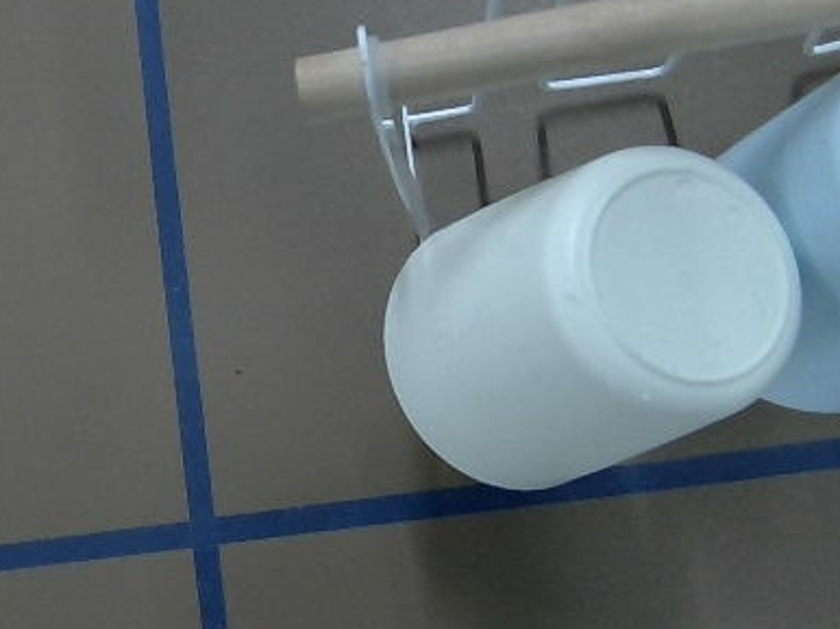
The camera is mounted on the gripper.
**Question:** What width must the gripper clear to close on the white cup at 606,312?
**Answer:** 6.0 cm.

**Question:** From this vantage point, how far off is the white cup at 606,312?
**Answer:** 19.2 cm.

